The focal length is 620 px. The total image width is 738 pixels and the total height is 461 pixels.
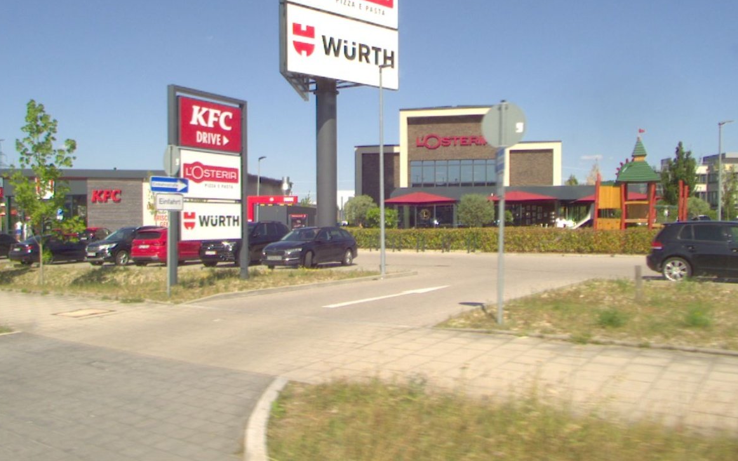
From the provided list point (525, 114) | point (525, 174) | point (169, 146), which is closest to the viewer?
point (525, 114)

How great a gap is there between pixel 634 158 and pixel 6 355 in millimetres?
28506

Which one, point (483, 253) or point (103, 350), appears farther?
point (483, 253)

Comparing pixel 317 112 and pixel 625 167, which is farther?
pixel 317 112

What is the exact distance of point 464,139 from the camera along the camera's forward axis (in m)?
46.5

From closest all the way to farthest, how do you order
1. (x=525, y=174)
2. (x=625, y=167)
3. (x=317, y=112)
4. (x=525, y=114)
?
(x=525, y=114) → (x=625, y=167) → (x=317, y=112) → (x=525, y=174)

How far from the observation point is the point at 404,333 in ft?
27.0

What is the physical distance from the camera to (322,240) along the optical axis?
72.7ft

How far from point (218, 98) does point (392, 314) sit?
7.76 metres

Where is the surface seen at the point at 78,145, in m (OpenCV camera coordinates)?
(-9.68, -2.74, 20.34)

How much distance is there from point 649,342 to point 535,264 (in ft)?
53.8

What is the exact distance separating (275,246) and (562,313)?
521 inches

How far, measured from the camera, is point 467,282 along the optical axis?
620 inches

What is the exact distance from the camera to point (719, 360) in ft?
21.1

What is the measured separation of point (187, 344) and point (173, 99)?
768 centimetres

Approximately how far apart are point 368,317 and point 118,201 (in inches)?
1980

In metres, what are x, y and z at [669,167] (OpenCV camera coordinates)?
(19.55, -3.95, 41.71)

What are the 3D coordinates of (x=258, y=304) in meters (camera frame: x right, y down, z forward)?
(-2.03, 1.30, 11.31)

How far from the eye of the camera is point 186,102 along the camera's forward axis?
1413cm

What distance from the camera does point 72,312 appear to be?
34.9 ft

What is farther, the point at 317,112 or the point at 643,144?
the point at 317,112

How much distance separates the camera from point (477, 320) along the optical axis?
29.2 ft

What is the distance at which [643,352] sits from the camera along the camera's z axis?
6867 millimetres
